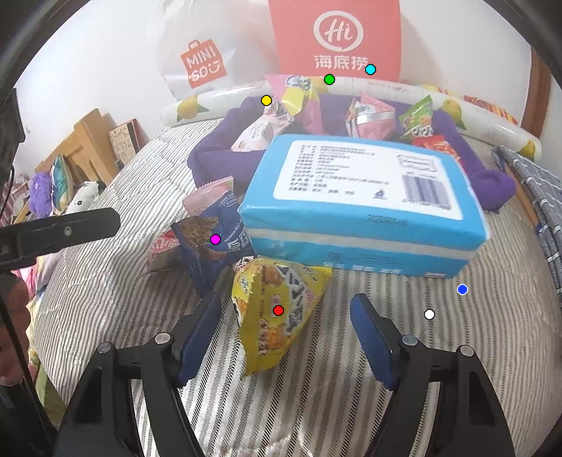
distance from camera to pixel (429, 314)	120 millimetres
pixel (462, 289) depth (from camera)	124 millimetres
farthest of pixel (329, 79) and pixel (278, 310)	pixel (329, 79)
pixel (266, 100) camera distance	292 millimetres
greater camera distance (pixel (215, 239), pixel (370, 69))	pixel (370, 69)
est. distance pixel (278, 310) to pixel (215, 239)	72 millimetres
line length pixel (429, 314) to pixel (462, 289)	42 millimetres
